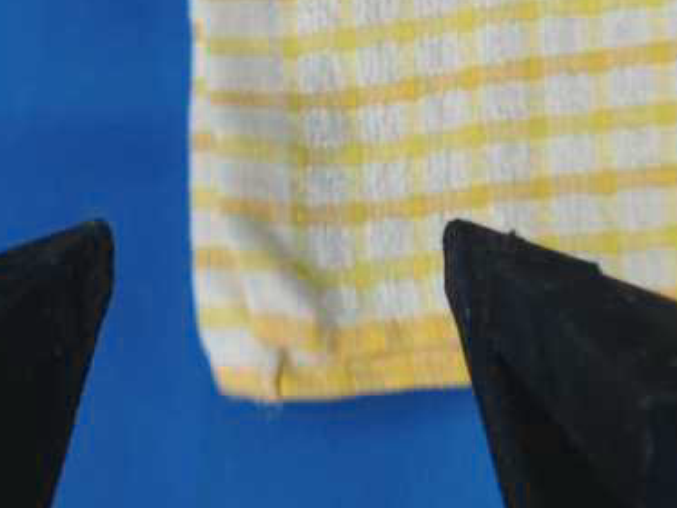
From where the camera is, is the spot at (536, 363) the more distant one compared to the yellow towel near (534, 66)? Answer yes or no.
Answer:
No
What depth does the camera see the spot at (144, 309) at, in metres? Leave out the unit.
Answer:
0.273
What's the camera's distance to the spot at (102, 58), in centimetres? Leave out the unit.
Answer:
28.8
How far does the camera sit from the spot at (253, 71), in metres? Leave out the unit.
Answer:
0.275
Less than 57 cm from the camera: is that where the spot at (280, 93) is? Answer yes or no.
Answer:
Yes
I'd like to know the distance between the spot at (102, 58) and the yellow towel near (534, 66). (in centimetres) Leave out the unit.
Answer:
10.5
